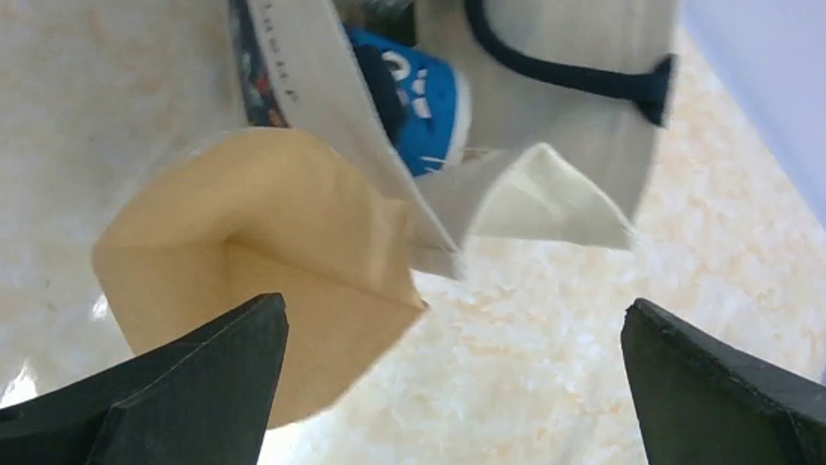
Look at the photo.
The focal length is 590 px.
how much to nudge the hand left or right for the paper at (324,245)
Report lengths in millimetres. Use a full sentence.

Taken left-right from the claw, the paper is located 51 mm left.

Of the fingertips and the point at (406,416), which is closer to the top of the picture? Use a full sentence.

The fingertips are closer to the top edge than the point at (406,416).

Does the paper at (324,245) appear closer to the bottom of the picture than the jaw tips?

No.

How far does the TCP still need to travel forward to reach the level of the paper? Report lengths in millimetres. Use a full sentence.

Moving straight along its axis, the tool tip reaches the level of the paper after 68 mm.

